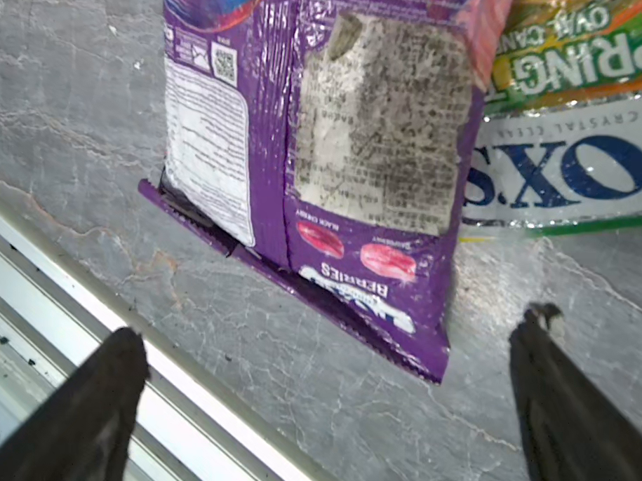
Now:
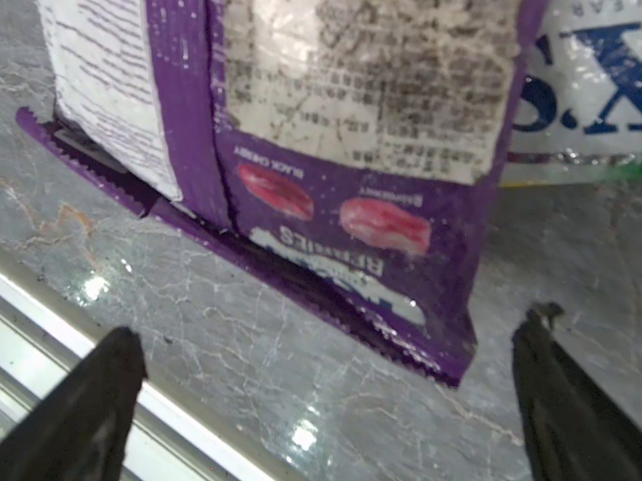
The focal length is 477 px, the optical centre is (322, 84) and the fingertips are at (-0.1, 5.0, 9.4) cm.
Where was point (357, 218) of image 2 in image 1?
[370, 256]
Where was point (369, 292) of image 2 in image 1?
[378, 310]
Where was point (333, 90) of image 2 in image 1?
[357, 178]
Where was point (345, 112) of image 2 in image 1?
[364, 191]
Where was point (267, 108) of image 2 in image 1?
[318, 187]
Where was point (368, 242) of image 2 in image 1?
[377, 273]
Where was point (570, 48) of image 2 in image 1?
[498, 155]
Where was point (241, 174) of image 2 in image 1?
[299, 228]
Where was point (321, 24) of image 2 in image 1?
[351, 142]
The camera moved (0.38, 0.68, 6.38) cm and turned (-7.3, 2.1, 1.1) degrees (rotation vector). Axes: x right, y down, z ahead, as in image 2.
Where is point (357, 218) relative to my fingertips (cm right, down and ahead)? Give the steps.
In image 1: (370, 256)
Lens distortion: small, but non-square pixels can throw off triangulation
Depth by eye ~ 9.2 cm
Right of the camera ~ 0.7 cm
Down from the camera ~ 2.4 cm
Offset = (right, down, depth) - fingertips = (0.7, 2.4, 9.2) - (-0.1, 5.0, 9.4) = (0.8, -2.6, -0.2) cm
If I closed now, would that point be between the fingertips? no
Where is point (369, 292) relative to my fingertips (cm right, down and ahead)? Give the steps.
In image 1: (378, 310)
Lens distortion: small, but non-square pixels can throw off triangulation
Depth by eye ~ 10.4 cm
Right of the camera ~ 1.0 cm
Down from the camera ~ 4.3 cm
Offset = (right, down, depth) - fingertips = (1.0, 4.3, 10.4) - (-0.1, 5.0, 9.4) = (1.1, -0.7, 1.0) cm
If I closed now, would that point be between the fingertips? maybe
